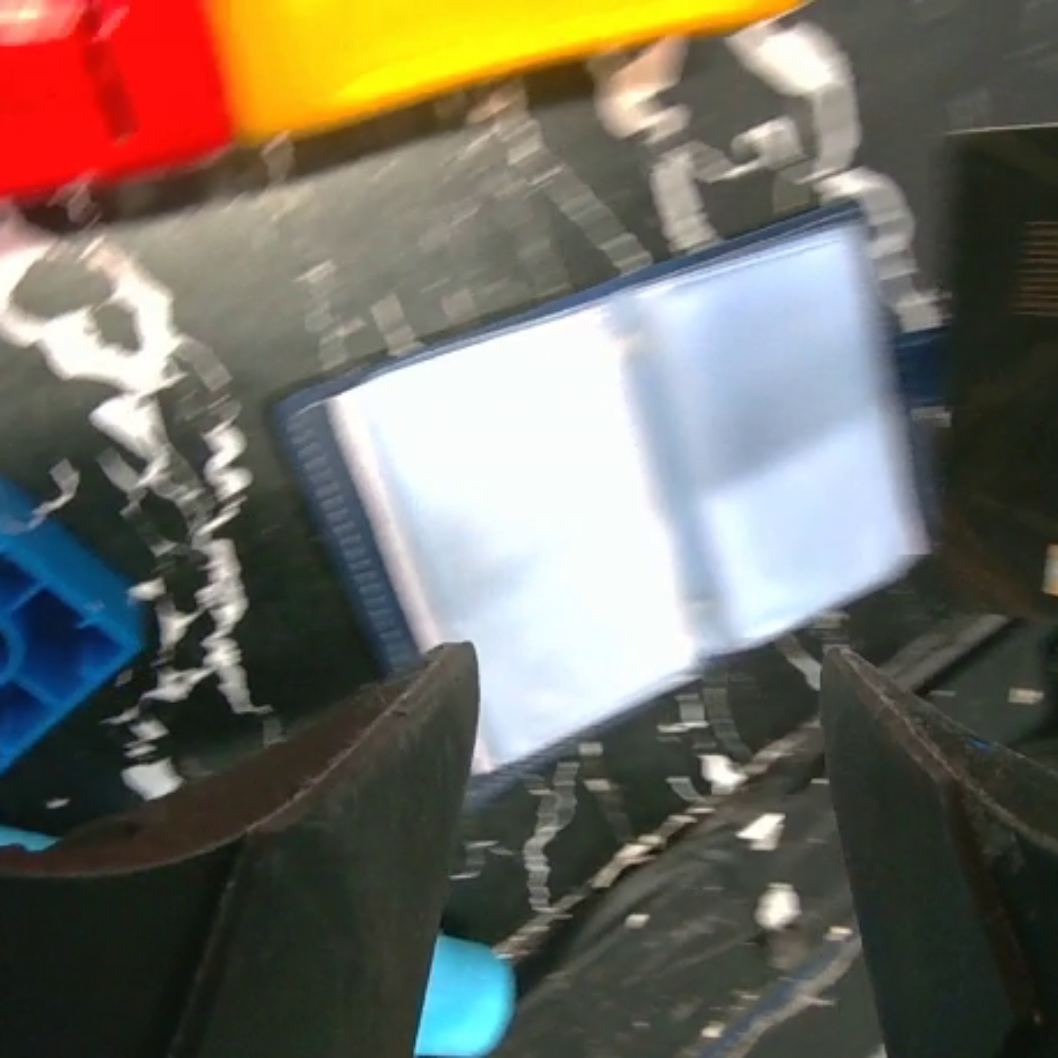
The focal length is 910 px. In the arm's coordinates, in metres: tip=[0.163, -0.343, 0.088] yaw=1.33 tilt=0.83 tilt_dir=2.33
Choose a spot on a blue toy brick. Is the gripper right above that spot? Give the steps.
Blue toy brick: at (35, 617)
Where the gripper would land: (492, 584)
Error right in the picture ≈ -0.086 m
Error up in the picture ≈ 0.010 m (measured in the arm's xy plane; from this camera angle, the point appears below the landing spot)
Picture right, in the arm's axes = (cos(yaw), sin(yaw)) = (cos(1.33), sin(1.33)) = (0.238, 0.971)
Picture up, in the arm's axes = (-sin(yaw), cos(yaw)) = (-0.971, 0.238)
Move = error right × picture right + error up × picture up = -0.086 × (0.238, 0.971) + 0.010 × (-0.971, 0.238) = (-0.030, -0.081) m
Target = tip + move = (0.163, -0.343) + (-0.030, -0.081) = (0.133, -0.424) m
Distance to move = √((-0.030)² + (-0.081)²) = 0.086 m
Lined up (within 0.02 m)? 0.086 ≥ 0.02, so no
